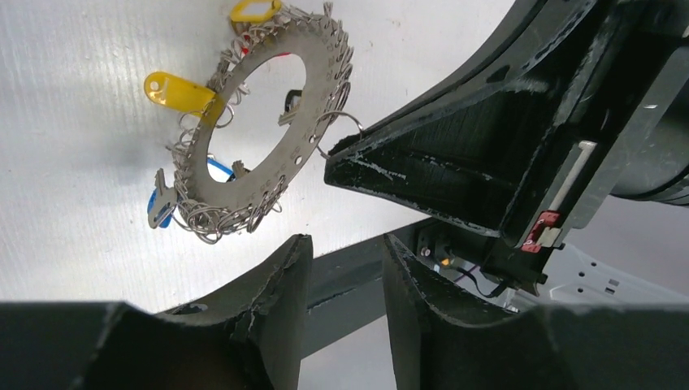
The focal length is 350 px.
Input: If the gripper moved right, as seen from its wrist camera, would that carry it toward the silver key at (166, 194)?
Output: no
Input: Scanning the photo bottom row first and moving up, which gets encountered earlier, the silver key at (166, 194) or the yellow tag at (173, 93)?
Output: the silver key
